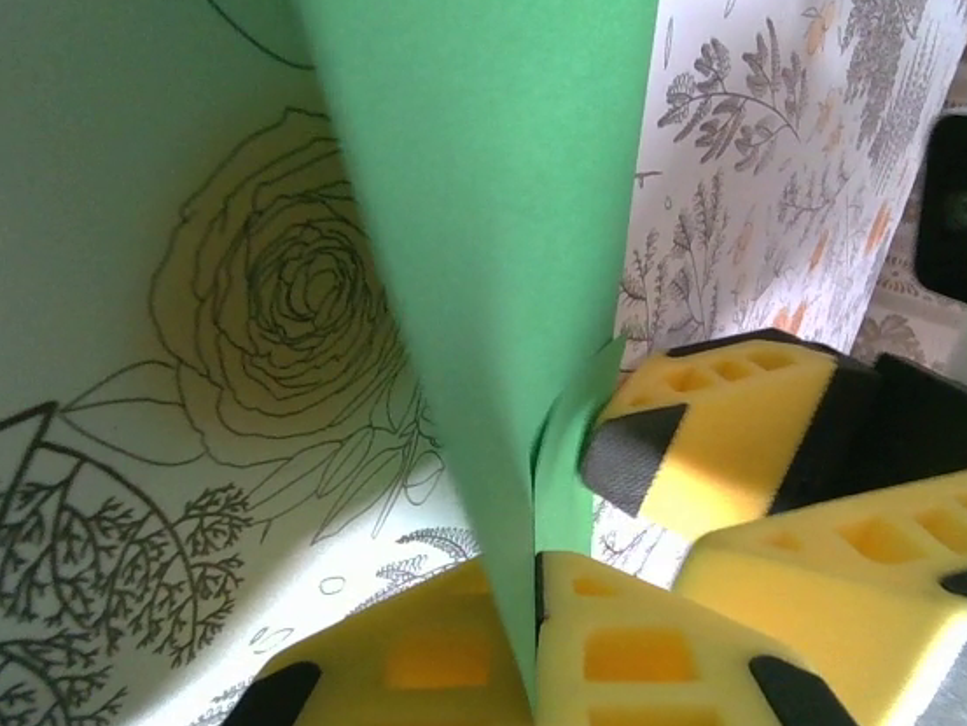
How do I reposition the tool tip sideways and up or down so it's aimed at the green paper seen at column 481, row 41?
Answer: About 0.3 in left and 2.7 in up.
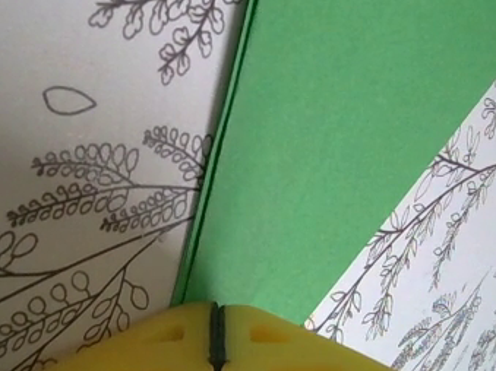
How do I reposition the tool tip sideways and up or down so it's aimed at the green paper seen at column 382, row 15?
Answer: About 1.3 in right and 1.7 in up.
